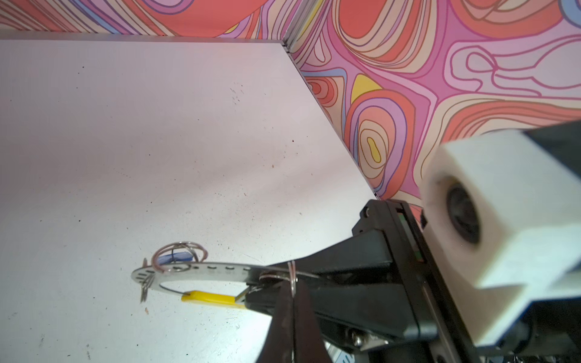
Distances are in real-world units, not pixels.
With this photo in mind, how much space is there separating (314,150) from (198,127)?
33.8cm

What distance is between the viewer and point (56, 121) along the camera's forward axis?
0.340 meters

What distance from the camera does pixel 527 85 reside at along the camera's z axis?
44.4cm

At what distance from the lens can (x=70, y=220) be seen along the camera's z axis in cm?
30.6

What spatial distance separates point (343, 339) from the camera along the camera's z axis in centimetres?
12.0

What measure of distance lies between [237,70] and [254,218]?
414mm

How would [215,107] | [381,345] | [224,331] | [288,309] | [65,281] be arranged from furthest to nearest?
1. [215,107]
2. [224,331]
3. [65,281]
4. [381,345]
5. [288,309]

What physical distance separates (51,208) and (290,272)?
40.8cm

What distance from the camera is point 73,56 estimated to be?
389 mm

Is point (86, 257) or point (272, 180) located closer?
point (86, 257)

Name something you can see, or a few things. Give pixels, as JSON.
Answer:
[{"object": "tag", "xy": [174, 257]}, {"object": "keyring", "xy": [213, 270]}, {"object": "yellow sleeve", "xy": [209, 296]}, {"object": "small wire ring", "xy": [292, 273]}]

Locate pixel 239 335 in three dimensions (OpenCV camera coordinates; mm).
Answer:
(-95, 263, 363)

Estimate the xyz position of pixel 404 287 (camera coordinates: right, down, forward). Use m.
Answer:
(0.054, 0.050, 0.099)

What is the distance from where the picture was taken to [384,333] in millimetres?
92

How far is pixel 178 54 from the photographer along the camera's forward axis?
51.3 centimetres

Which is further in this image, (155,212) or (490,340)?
(155,212)

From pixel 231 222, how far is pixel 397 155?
57.3 centimetres

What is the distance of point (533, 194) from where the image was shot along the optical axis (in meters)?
0.047
